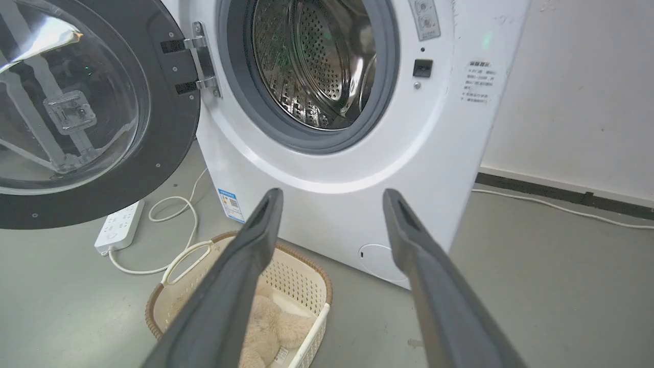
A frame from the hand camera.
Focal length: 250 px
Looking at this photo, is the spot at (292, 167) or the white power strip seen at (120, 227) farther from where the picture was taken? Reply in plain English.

Of the spot at (292, 167) and the white power strip seen at (120, 227), the one with the larger depth is the white power strip seen at (120, 227).

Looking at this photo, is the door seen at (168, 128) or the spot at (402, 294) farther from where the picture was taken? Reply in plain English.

Of the door seen at (168, 128) and the spot at (402, 294), the one with the larger depth is the spot at (402, 294).

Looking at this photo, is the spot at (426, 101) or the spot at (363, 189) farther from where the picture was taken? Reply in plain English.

Of the spot at (426, 101) and the spot at (363, 189), the one with the larger depth is the spot at (363, 189).

